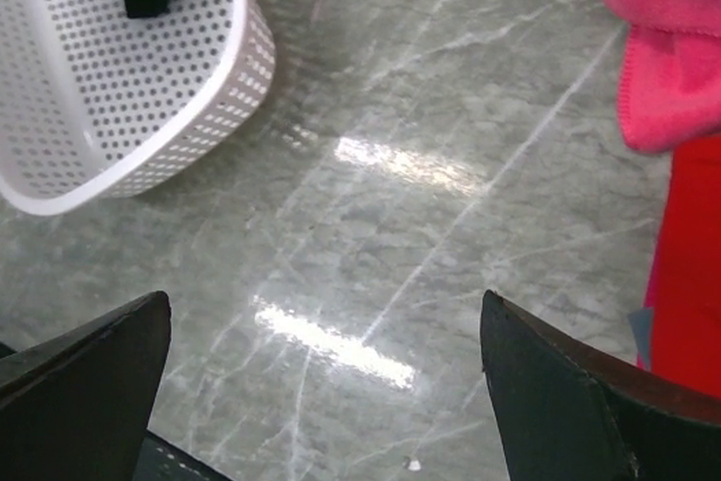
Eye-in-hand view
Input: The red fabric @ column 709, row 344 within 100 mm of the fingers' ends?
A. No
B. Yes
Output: A
